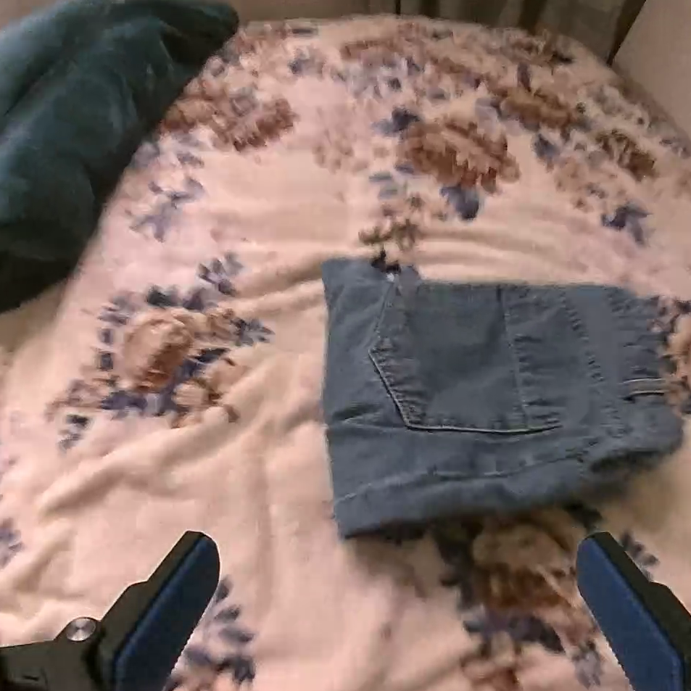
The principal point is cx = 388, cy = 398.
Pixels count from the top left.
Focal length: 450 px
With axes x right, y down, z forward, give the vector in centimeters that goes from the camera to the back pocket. (4.6, -3.4, 33.4)
